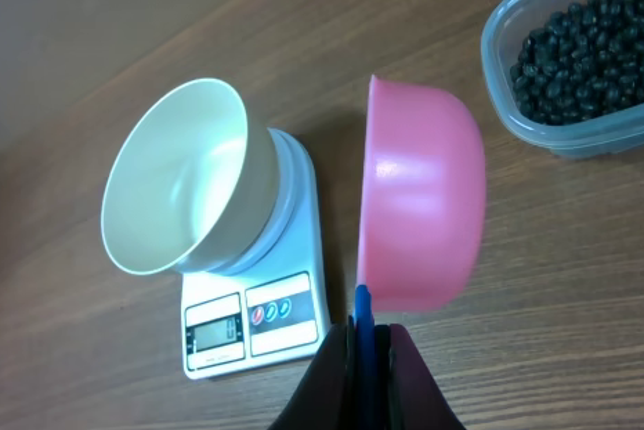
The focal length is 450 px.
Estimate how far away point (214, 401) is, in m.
0.383
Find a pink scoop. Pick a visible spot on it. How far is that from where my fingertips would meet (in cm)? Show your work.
Where the fingertips would meet: at (368, 346), depth: about 9.5 cm
Pink scoop: at (422, 223), depth: about 10.2 cm
Forward = object depth - fingertip depth = 10.2 - 9.5 = 0.7 cm
Right of the fingertips: about 1.2 cm
Down from the fingertips: about -2.5 cm
Straight-line distance = sqrt(forward^2 + right^2 + down^2) = sqrt(0.7^2 + 1.2^2 + (-2.5)^2) = 2.9 cm
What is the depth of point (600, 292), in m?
0.270
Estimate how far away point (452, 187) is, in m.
0.103
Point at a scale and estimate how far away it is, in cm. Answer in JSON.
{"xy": [256, 321], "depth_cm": 36.5}
